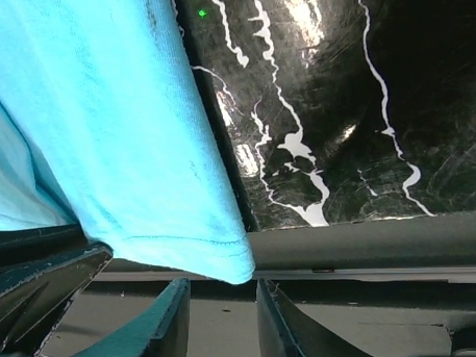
The remaining forward travel before the fingers are even with the cloth at (46,107) is 6.7 centimeters.
Relative to the gripper, the cloth at (46,107) is on the left.
